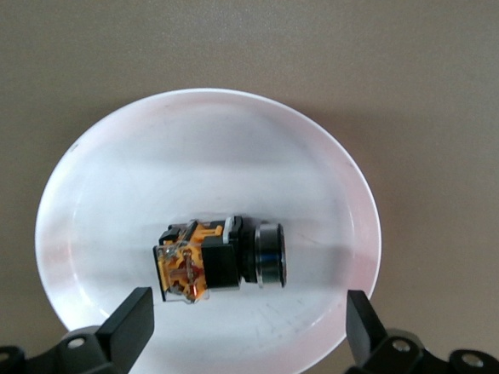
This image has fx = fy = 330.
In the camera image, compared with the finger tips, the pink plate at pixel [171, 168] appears higher.
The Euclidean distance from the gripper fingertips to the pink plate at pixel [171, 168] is 8.1 centimeters.
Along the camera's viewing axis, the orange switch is 16.8 centimeters out.
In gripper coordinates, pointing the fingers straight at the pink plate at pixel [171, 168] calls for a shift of 4.5 centimeters to the left and 6.3 centimeters up.
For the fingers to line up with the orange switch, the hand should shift 1.8 centimeters to the left.
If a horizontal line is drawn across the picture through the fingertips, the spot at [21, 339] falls below it.
